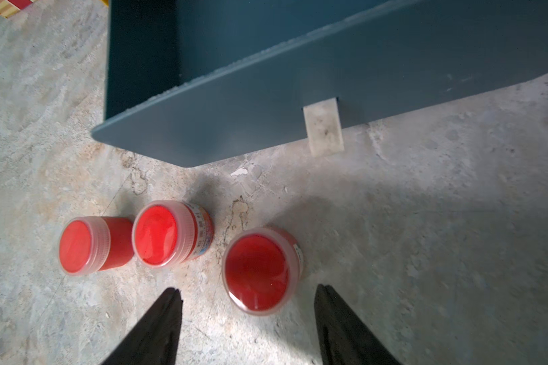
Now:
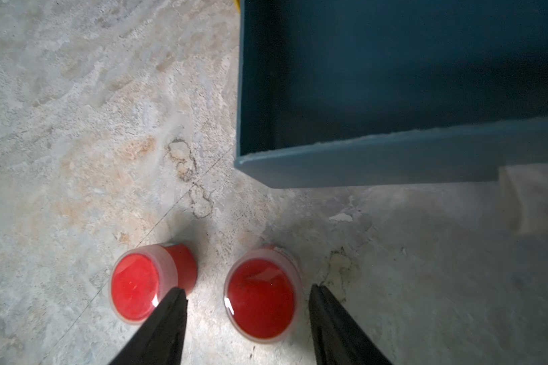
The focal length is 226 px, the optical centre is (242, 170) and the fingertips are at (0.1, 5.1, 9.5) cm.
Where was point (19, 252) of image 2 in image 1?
[11, 250]
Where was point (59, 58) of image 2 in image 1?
[35, 89]
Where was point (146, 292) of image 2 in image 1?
[82, 249]
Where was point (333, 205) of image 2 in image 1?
[233, 163]
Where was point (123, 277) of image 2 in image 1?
[66, 241]
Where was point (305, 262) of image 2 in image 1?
[215, 214]
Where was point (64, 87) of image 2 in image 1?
[40, 112]
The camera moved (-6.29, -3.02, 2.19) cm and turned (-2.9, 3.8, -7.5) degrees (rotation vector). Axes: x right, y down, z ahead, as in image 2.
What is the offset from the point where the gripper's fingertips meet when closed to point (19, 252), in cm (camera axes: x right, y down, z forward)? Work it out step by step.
Match in image 1: (11, 250)
Lens distortion: small
With the camera's turn undone = (11, 250) rotated by (2.9, -3.8, 7.5) degrees = (-27, 209)
Shift in x = -27 - 19 = -46 px
Pixels from centre = -27 - 242 = -269 px
Depth = (focal length * move right - pixels from centre * move ahead) / shift = (226 * (-6.29) - (-269) * 2.19) / (-46) = (-1421.54 - (-589.11)) / (-46) = -832.43 / (-46) = 18.1 cm
Right of the camera ~ -17.9 cm
Down from the camera ~ 6.2 cm
Offset = (right, down, depth) - fingertips = (-17.9, 6.2, 18.1) - (0.1, 5.1, 9.5) = (-18.0, 1.1, 8.6) cm
Would closing now pinch that exact spot? no
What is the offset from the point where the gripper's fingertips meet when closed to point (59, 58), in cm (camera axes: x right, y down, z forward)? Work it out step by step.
Match in image 1: (35, 89)
Lens distortion: small
With the camera's turn undone = (35, 89) rotated by (2.9, -3.8, 7.5) degrees = (15, 40)
Shift in x = 15 - 59 = -44 px
Pixels from centre = 15 - 242 = -227 px
Depth = (focal length * move right - pixels from centre * move ahead) / shift = (226 * (-6.29) - (-227) * 2.19) / (-44) = (-1421.54 - (-497.13)) / (-44) = -924.41 / (-44) = 21.0 cm
Right of the camera ~ -17.2 cm
Down from the camera ~ -9.8 cm
Offset = (right, down, depth) - fingertips = (-17.2, -9.8, 21.0) - (0.1, 5.1, 9.5) = (-17.3, -14.9, 11.5) cm
Would closing now pinch that exact spot? no
